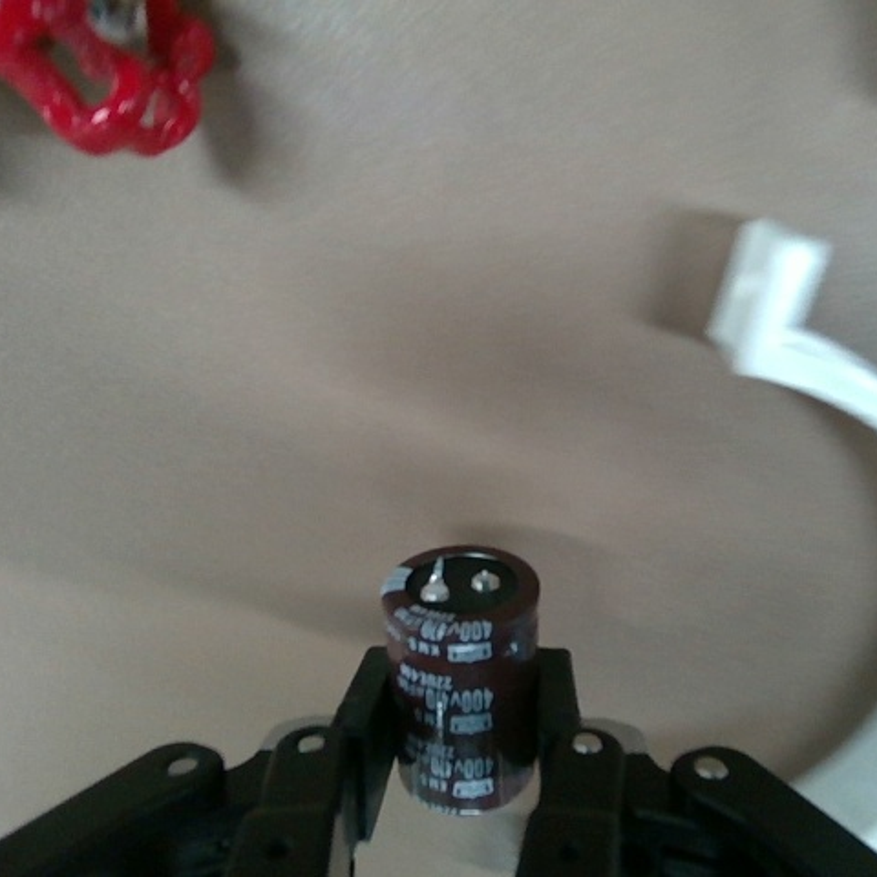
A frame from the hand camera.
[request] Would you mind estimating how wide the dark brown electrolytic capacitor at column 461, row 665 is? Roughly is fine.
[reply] 0.03 m.
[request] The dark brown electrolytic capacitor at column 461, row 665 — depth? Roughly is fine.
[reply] 0.13 m.
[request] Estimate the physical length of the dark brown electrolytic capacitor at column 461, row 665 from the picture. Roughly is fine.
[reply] 0.05 m.
